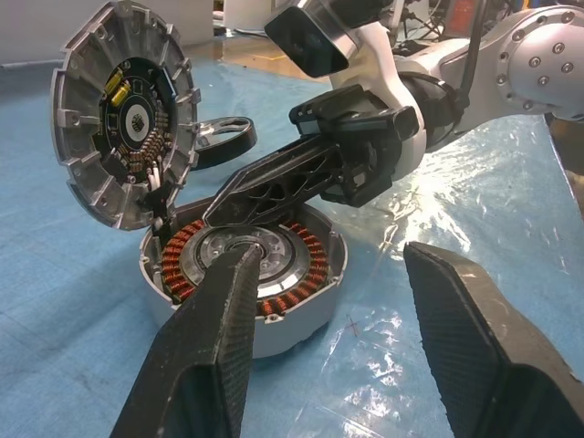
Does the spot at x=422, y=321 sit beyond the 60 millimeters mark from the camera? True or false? True.
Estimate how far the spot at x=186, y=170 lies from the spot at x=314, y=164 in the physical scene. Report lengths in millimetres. 66
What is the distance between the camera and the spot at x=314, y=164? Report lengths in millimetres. 178
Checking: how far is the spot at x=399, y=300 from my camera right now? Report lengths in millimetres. 191
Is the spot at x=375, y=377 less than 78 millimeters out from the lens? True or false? False.
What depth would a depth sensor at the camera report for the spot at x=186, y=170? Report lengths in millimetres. 185
